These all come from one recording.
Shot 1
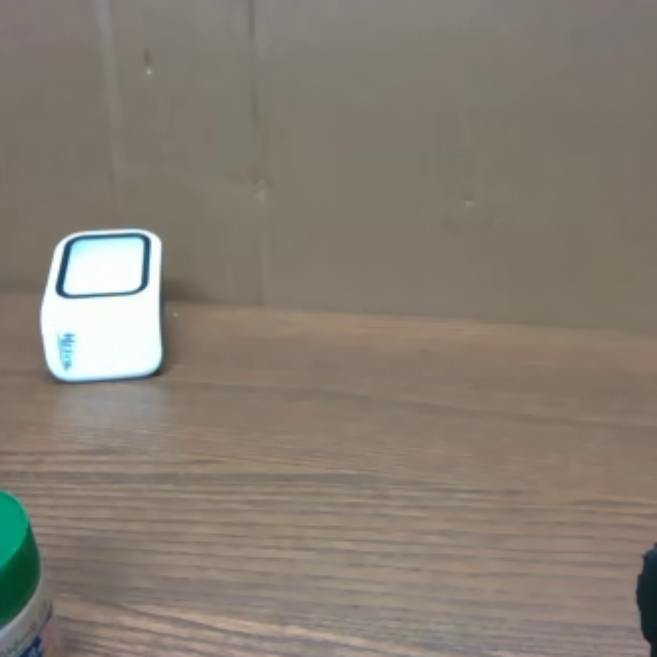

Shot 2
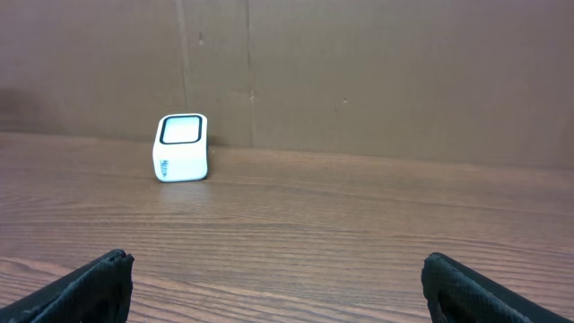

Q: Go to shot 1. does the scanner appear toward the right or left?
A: Left
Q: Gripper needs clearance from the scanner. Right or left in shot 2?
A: Right
